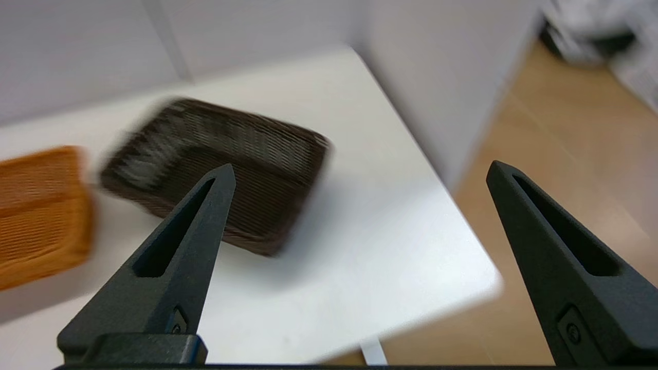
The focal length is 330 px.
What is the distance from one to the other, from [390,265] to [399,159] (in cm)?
19.6

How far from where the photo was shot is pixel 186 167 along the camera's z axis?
58.1 centimetres

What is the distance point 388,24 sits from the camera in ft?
2.136

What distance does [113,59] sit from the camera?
637mm

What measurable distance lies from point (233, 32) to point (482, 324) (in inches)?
28.74

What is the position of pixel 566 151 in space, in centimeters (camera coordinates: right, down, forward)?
(67.7, -9.6, 94.2)

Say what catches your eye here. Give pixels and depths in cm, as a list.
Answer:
- orange basket [35,205]: 55.3 cm
- white table [359,230]: 51.2 cm
- dark brown basket [226,154]: 59.2 cm
- tan floor [565,133]: 98.0 cm

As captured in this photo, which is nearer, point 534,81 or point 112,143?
point 112,143

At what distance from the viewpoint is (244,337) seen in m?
0.434

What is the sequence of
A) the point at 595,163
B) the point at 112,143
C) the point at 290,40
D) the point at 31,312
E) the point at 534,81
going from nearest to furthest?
the point at 31,312
the point at 112,143
the point at 290,40
the point at 595,163
the point at 534,81

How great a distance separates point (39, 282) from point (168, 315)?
0.581 metres

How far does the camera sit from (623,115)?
3.281 feet

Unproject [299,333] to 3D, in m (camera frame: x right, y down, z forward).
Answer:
(-0.040, 0.195, 0.433)

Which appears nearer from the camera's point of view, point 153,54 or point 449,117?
point 449,117

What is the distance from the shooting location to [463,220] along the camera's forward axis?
1.683 feet

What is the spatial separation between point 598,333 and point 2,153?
889 millimetres

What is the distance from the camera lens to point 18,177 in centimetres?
52.4

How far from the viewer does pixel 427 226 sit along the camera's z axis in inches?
20.09
